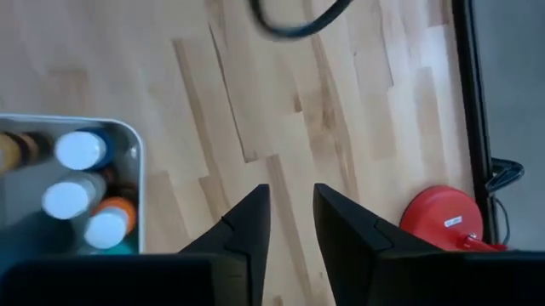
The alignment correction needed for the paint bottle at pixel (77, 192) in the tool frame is 14.9 centimeters left and 4.1 centimeters down.
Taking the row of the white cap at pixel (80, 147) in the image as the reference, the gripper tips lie below it.
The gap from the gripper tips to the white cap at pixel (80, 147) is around 17.0 centimeters.
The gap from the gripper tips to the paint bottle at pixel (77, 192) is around 17.3 centimeters.
